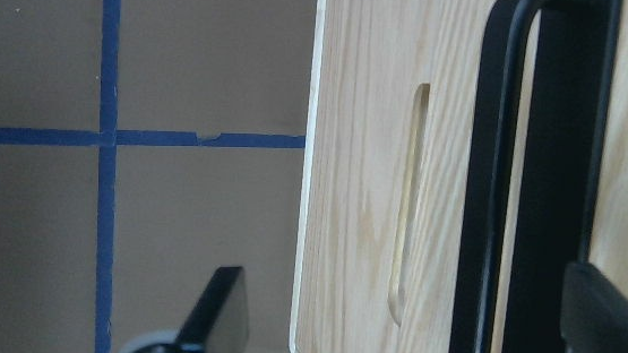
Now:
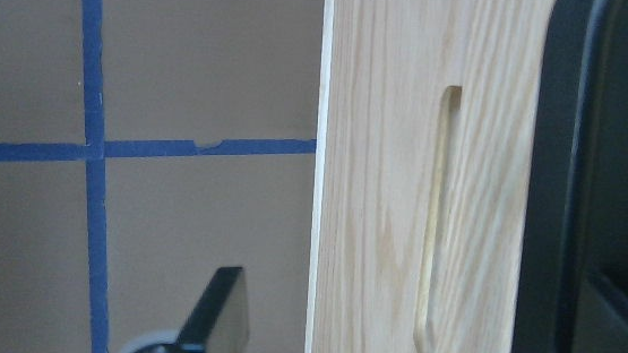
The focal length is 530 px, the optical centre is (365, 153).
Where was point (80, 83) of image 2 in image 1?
[98, 77]
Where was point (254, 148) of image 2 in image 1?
[249, 142]
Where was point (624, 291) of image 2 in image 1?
moved
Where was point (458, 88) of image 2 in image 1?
[428, 85]
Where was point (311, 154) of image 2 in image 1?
[300, 149]
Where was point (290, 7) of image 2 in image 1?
[285, 16]
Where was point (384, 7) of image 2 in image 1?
[368, 18]
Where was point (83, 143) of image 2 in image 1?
[97, 130]
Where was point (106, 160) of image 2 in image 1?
[117, 146]
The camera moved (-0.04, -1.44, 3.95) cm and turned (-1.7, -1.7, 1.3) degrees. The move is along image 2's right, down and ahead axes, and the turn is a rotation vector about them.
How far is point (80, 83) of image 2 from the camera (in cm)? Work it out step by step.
In image 1: (98, 77)
Lens distortion: small
With the camera's turn undone = (98, 77) rotated by (1.7, 1.7, -1.3) degrees = (114, 68)
Parallax in x = 114 - 80 = 34 px
Pixels from centre = 114 - 365 = -251 px
Depth = (focal length * move right - pixels from centre * move ahead) / parallax = (530 * (-0.04) - (-251) * 3.95) / 34 = (-21.2 - (-991.45)) / 34 = 970.25 / 34 = 28.5 cm
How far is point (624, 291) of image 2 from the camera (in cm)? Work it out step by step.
In image 1: it moved, so can't triangulate
Depth by eye: about 13.2 cm
